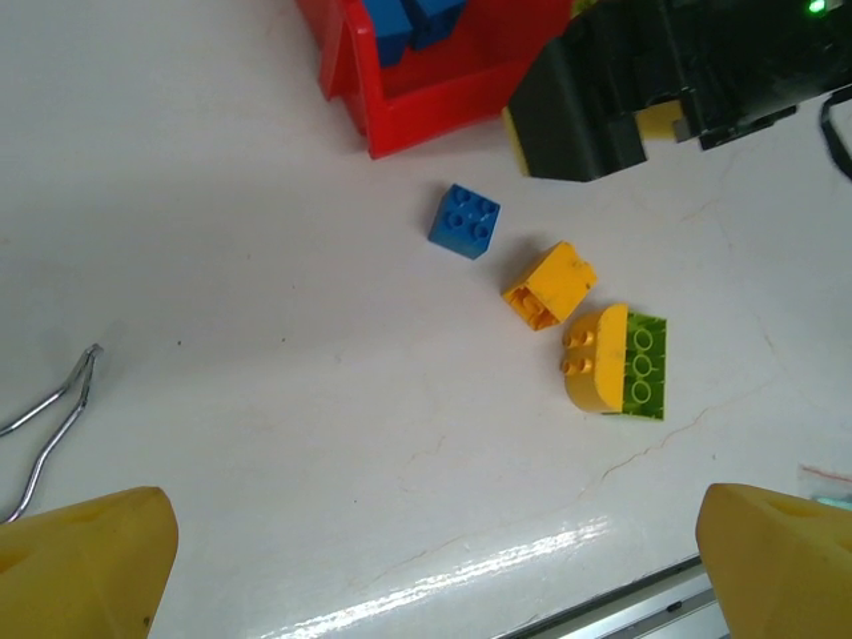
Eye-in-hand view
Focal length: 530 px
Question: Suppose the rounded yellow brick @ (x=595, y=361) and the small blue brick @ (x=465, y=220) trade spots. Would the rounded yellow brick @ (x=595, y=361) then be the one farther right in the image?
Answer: no

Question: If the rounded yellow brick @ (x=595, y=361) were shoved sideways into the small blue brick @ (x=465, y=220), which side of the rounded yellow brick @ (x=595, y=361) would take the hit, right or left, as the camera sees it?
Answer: left

